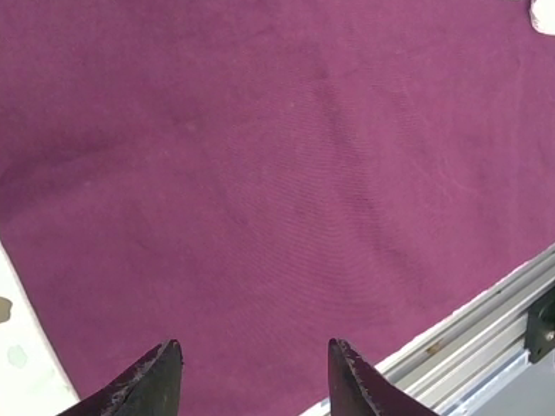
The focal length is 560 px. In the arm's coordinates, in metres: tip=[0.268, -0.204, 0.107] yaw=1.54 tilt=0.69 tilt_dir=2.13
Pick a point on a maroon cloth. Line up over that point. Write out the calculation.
Maroon cloth: pixel (256, 135)
Spot straight below the gripper: (126, 223)
Gap right in the picture ≈ 0.060 m
Gap up in the picture ≈ 0.026 m
Picture right, in the arm's axes = (cos(yaw), sin(yaw)) = (cos(1.54), sin(1.54)) = (0.031, 1.000)
Picture up, in the arm's axes = (-sin(yaw), cos(yaw)) = (-1.000, 0.031)
Move = gap right · picture right + gap up · picture up = 0.060 · (0.031, 1.000) + 0.026 · (-1.000, 0.031) = (-0.024, 0.061) m
New position = tip + move = (0.268, -0.204) + (-0.024, 0.061) = (0.244, -0.143) m
Distance to move = √((-0.024)² + 0.061²) = 0.066 m
Already lined up (within 0.02 m)? 0.066 ≥ 0.02, so no
